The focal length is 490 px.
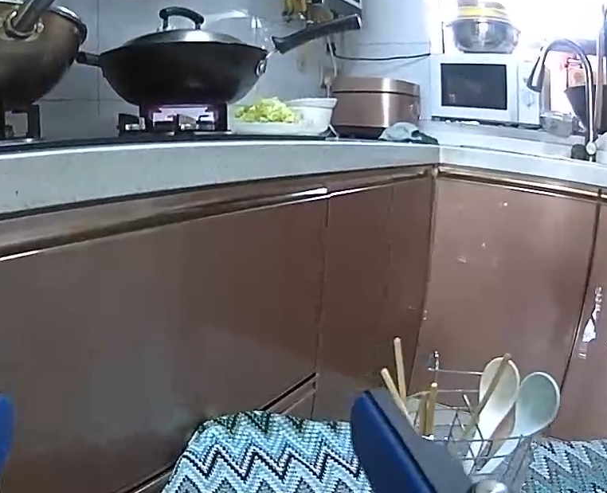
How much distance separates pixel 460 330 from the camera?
1.290 meters

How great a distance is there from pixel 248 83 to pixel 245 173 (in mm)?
380

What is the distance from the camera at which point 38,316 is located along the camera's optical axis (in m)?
0.359

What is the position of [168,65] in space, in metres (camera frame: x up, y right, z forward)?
(0.306, -0.215, 0.760)

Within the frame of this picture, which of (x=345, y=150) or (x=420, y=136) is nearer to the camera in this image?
(x=345, y=150)

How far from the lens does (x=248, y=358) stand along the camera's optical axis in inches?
25.26

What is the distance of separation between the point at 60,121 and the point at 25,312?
28.59 inches

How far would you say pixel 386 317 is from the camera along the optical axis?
1.088m

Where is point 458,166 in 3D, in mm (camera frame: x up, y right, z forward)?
(205, 412, 1225)

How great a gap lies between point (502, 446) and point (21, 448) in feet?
1.432

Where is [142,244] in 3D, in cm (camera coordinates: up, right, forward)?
(0.3, -15.3, 45.0)

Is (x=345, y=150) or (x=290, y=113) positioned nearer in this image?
(x=345, y=150)

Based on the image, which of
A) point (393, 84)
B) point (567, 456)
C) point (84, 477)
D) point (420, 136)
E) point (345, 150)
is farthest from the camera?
point (393, 84)

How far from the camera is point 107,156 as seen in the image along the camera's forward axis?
39.3cm

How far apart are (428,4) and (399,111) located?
508 millimetres

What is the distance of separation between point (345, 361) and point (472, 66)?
1.240 m

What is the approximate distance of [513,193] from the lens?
1.160 meters

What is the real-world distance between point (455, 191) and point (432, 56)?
0.747 metres

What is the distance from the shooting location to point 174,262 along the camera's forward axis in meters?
0.493

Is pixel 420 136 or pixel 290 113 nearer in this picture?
pixel 290 113

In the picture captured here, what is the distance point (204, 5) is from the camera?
123.6 cm

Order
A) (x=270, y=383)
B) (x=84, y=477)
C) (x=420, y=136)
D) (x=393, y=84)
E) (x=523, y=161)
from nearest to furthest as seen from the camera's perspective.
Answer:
1. (x=84, y=477)
2. (x=270, y=383)
3. (x=523, y=161)
4. (x=420, y=136)
5. (x=393, y=84)

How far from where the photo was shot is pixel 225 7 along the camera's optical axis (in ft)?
4.289
